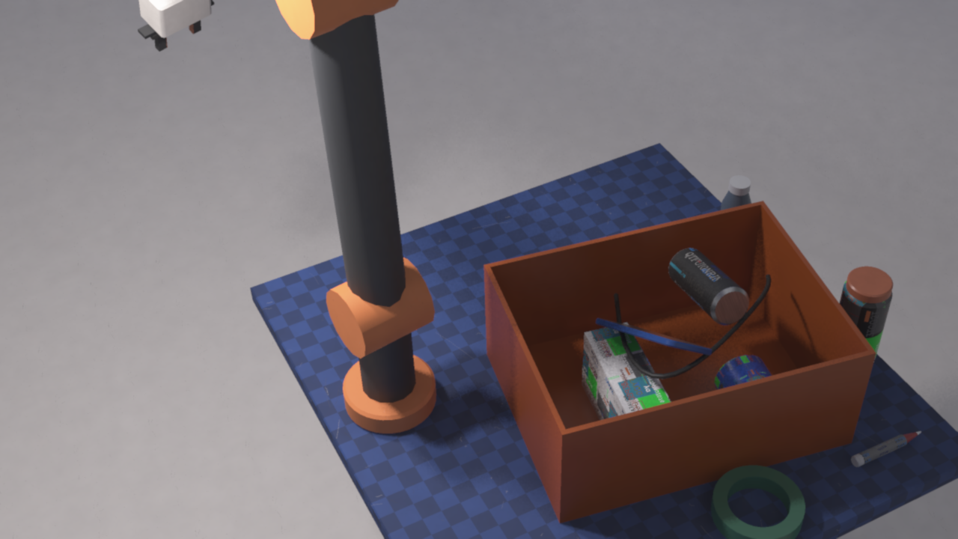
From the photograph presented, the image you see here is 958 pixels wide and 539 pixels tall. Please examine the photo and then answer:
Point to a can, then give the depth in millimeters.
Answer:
(709, 287), 1602 millimeters

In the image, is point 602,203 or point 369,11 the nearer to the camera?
point 369,11

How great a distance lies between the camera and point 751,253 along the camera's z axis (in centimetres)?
179.1

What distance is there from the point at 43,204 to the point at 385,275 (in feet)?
7.234

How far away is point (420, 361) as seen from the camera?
1.719 meters

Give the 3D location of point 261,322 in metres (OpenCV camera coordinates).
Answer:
(-0.529, 0.128, 3.091)

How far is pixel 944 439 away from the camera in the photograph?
164.3 centimetres

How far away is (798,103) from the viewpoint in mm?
3684

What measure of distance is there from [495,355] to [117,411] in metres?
1.461

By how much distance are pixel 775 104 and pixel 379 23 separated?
1.270 metres

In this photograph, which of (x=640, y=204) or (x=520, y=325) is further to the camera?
(x=640, y=204)

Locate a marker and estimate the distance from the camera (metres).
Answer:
[882, 449], 1.616 metres

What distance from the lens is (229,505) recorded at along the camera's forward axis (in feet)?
8.839

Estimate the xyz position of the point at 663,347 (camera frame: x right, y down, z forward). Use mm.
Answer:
(257, 109, 1770)

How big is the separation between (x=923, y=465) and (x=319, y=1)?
37.71 inches

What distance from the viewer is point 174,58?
3.941 meters

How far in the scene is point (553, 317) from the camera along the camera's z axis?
1755 millimetres

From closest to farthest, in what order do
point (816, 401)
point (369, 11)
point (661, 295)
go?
point (369, 11), point (816, 401), point (661, 295)

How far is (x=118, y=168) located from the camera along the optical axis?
3.548 m
